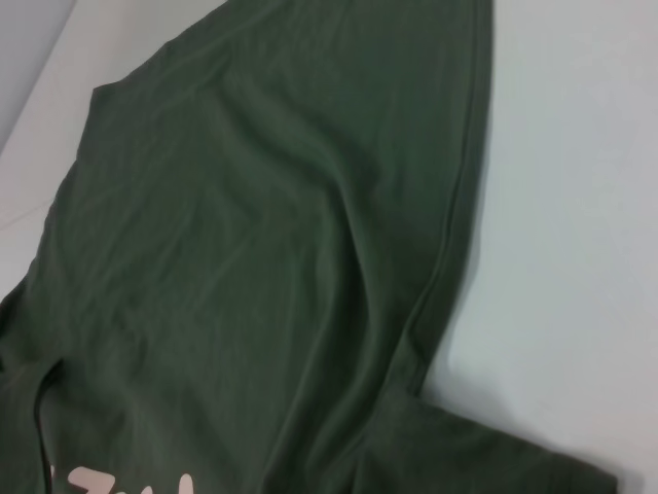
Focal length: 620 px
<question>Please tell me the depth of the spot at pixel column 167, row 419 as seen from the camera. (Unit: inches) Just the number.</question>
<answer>14</answer>
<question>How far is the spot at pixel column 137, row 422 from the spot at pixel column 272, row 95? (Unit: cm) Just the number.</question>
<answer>25</answer>
